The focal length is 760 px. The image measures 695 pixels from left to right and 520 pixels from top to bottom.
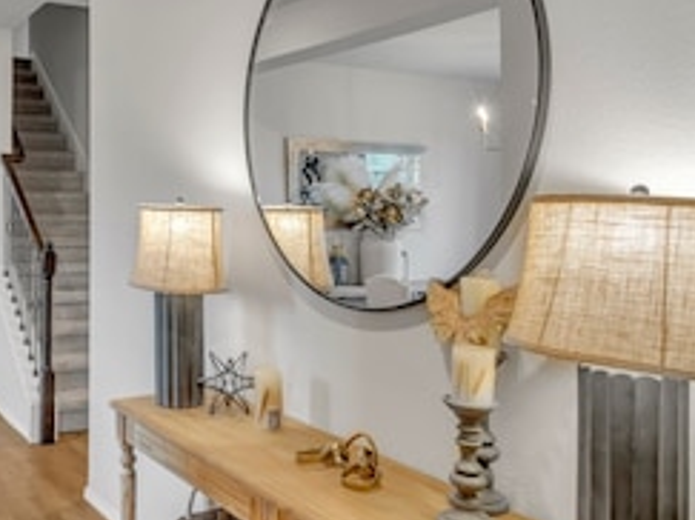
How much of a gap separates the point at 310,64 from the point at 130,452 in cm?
127

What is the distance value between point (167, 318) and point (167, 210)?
33 centimetres

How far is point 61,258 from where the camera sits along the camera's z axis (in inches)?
198

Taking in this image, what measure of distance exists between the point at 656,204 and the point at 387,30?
2.93 feet

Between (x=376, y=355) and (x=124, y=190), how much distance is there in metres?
1.59

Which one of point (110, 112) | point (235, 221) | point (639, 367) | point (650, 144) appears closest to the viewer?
point (639, 367)

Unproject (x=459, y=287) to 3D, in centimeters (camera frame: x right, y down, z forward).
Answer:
(20, 5, 163)

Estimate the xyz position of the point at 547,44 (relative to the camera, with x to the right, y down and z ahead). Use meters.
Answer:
(0.35, -0.41, 1.55)

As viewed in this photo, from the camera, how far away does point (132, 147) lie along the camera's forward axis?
9.71 ft

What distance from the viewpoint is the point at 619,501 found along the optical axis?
1.22m

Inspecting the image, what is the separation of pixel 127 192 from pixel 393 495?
1.86 m

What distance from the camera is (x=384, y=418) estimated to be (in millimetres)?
1891

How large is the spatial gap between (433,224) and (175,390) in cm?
97

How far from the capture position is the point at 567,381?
60.6 inches

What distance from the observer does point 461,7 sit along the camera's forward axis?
167 centimetres

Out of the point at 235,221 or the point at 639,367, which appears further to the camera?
the point at 235,221

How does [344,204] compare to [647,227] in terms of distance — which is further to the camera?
[344,204]

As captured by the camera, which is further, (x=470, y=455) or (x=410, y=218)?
(x=410, y=218)

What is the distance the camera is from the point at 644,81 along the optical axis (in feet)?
4.66

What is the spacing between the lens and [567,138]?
5.03ft

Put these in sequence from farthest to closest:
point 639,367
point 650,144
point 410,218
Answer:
point 410,218
point 650,144
point 639,367

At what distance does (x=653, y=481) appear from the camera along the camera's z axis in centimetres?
122

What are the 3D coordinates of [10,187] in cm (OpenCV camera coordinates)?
(-224, -48, 468)
